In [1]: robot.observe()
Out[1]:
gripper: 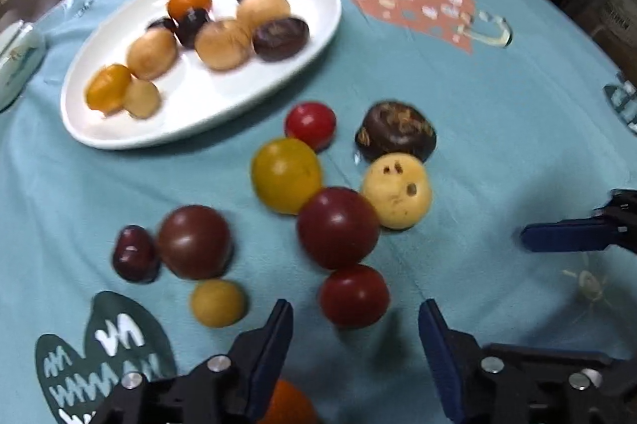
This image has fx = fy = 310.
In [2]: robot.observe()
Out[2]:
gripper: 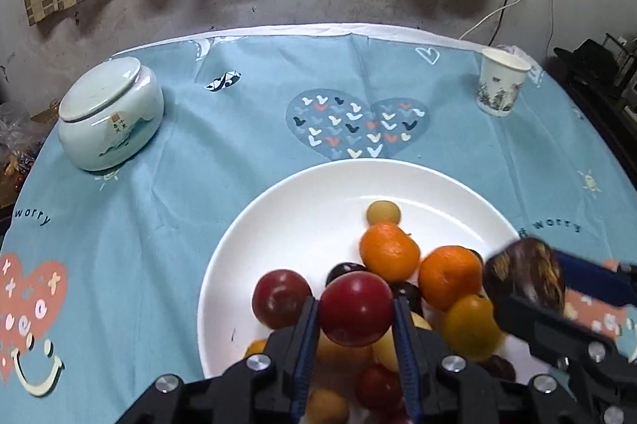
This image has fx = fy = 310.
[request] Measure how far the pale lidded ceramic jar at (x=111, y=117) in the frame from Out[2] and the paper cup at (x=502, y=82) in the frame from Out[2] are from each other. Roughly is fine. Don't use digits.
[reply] Four hundred fifty millimetres
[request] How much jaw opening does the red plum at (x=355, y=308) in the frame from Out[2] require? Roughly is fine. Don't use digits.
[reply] Twenty-eight millimetres
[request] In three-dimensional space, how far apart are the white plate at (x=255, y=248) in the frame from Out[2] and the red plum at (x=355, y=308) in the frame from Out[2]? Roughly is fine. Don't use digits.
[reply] One hundred twenty-eight millimetres
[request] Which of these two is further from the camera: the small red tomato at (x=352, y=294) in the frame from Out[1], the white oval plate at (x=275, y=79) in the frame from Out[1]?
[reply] The white oval plate
